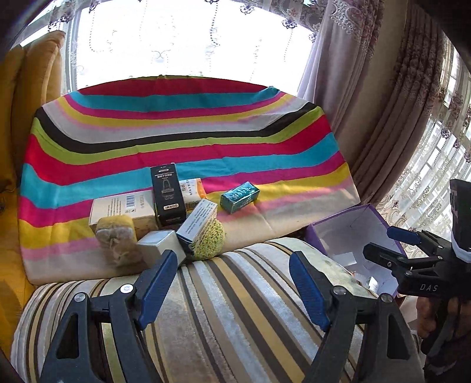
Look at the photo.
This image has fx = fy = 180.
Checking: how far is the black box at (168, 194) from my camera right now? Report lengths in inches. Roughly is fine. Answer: 9 inches
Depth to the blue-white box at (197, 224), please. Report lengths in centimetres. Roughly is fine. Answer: 22 centimetres
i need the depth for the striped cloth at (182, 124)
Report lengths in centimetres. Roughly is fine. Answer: 53 centimetres
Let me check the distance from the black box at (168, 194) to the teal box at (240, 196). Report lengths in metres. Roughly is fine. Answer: 0.12 metres
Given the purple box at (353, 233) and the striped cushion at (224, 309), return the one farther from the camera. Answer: the purple box
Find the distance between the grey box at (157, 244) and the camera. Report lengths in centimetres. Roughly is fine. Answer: 18 centimetres
